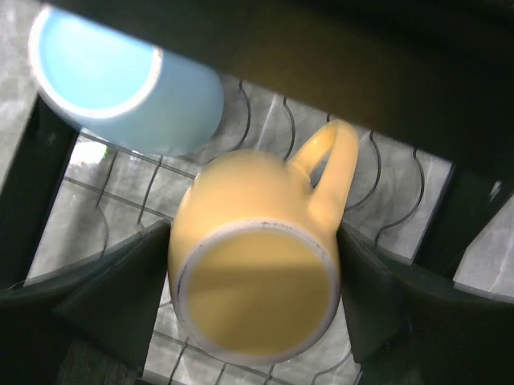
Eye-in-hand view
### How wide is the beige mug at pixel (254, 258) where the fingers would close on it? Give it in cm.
approximately 6.1 cm

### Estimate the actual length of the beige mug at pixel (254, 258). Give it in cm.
approximately 9.0 cm

